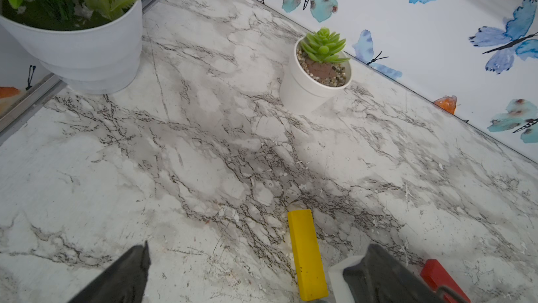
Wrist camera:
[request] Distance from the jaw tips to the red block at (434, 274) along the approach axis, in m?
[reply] ~0.120 metres
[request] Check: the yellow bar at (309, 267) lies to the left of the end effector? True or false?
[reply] false
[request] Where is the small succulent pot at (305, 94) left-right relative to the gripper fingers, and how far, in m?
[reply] right 0.077 metres
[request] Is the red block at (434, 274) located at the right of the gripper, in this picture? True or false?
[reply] true
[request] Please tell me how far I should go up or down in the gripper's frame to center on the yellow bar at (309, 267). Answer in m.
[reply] down 0.167 metres
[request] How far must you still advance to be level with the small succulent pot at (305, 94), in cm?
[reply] ~24.2 centimetres
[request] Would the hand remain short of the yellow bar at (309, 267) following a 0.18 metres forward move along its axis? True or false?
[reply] false
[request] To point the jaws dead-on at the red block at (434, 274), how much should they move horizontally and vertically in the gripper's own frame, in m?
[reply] right 0.248 metres / down 0.213 metres
